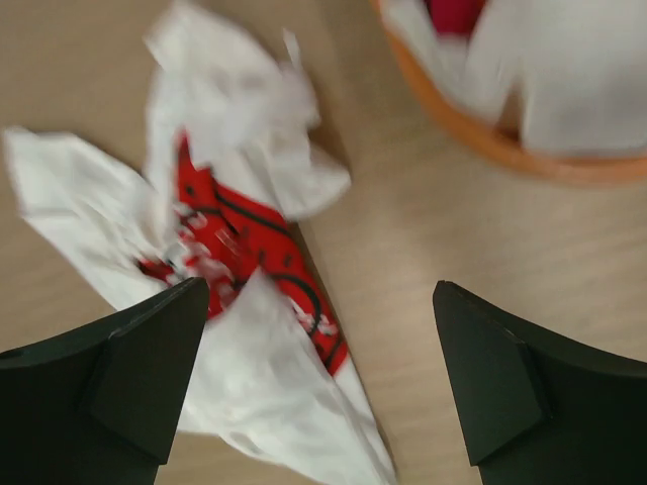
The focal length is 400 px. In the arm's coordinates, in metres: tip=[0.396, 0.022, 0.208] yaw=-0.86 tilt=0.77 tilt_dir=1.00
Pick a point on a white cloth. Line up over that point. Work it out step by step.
White cloth: pixel (261, 393)
Going straight down, the gripper lands at: (382, 233)
Error right in the image ≈ -0.098 m
Error up in the image ≈ -0.141 m
Image right, in the arm's axes = (cos(yaw), sin(yaw)) = (cos(-0.86), sin(-0.86)) = (0.652, -0.758)
Image up, in the arm's axes = (-sin(yaw), cos(yaw)) = (0.758, 0.652)
Move = error right × image right + error up × image up = -0.098 × (0.652, -0.758) + (-0.141) × (0.758, 0.652) = (-0.171, -0.018) m
Goal = tip + move = (0.396, 0.022) + (-0.171, -0.018) = (0.225, 0.004) m
Distance to move = √((-0.171)² + (-0.018)²) = 0.172 m
Lined up to begin with (within 0.02 m)? 0.172 ≥ 0.02, so no
